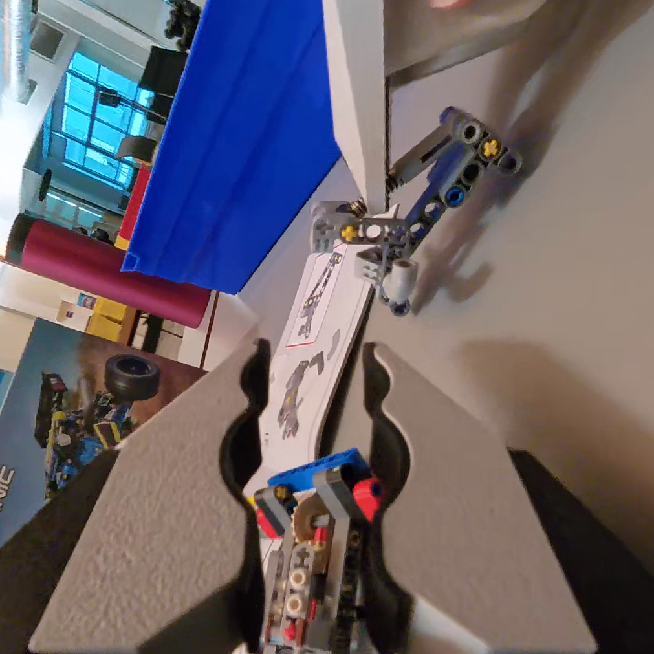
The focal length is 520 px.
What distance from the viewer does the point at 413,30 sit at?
153 millimetres

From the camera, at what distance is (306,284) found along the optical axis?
326 millimetres

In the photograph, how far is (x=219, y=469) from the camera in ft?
0.29

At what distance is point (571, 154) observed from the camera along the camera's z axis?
158 millimetres

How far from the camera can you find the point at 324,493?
6.83 inches

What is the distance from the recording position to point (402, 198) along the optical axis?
24.3 cm

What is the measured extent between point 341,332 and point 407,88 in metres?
0.13

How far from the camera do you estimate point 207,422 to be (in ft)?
0.33

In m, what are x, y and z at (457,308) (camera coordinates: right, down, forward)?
(0.043, -0.005, 0.179)

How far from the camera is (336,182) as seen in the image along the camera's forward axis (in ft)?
1.13

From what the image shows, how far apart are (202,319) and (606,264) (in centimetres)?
55.3

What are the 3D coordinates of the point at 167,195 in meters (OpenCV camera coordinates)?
(-0.113, -0.088, 0.384)

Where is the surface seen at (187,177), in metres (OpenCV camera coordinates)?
(-0.095, -0.097, 0.369)

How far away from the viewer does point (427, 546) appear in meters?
0.07
